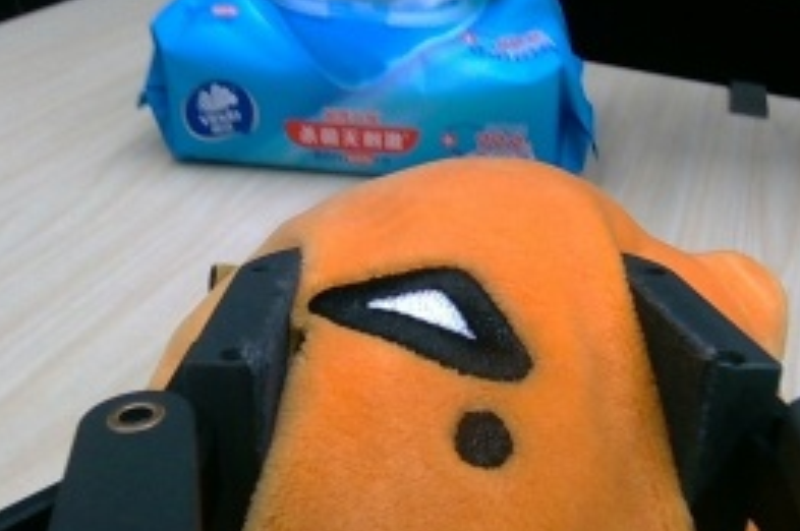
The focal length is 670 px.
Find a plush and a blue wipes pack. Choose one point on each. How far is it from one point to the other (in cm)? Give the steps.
Plush: at (468, 498), depth ≈ 7.3 cm
Blue wipes pack: at (303, 80), depth ≈ 29.3 cm
Offset across the image ≈ 11.5 cm
Depth offset = 29.3 − 7.3 = 22.0 cm
Total distance = √(offset across the image² + depth offset²) = √(11.5² + 22.0²) = 24.8 cm
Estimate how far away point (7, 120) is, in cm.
36.8
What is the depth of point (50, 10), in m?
0.52
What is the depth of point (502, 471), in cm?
7.5
